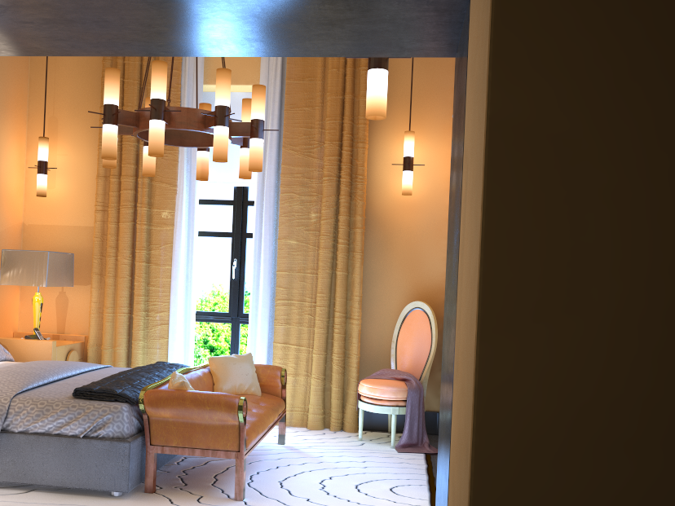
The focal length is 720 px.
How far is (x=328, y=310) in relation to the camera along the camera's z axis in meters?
6.15

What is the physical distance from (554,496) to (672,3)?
1021 millimetres

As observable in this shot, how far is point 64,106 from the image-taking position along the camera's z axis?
21.8ft

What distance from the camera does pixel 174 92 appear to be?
640 cm

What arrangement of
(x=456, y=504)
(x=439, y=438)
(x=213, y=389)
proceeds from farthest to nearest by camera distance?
(x=213, y=389) → (x=439, y=438) → (x=456, y=504)

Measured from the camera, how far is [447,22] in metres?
2.32

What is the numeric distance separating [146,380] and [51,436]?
74 cm

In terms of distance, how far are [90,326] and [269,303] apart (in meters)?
1.62

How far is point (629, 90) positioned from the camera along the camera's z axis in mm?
1498

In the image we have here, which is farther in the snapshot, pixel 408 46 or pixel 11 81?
pixel 11 81

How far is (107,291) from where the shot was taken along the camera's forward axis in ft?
20.7

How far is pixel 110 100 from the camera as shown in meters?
4.24

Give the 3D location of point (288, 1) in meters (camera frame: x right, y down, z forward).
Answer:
(-0.15, -0.75, 2.18)

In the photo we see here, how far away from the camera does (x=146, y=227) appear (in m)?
6.33

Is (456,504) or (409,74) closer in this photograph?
(456,504)

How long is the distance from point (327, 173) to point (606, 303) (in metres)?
4.80

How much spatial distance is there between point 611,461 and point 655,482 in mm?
93

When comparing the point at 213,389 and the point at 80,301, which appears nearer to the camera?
the point at 213,389

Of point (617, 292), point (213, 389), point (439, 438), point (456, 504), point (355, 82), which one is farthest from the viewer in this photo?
point (355, 82)

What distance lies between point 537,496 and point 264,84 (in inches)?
212

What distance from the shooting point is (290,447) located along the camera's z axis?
5400 millimetres

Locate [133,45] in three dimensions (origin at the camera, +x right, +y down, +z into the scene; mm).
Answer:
(-745, -757, 2641)

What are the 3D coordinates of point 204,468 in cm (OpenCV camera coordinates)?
(-88, 142, 469)
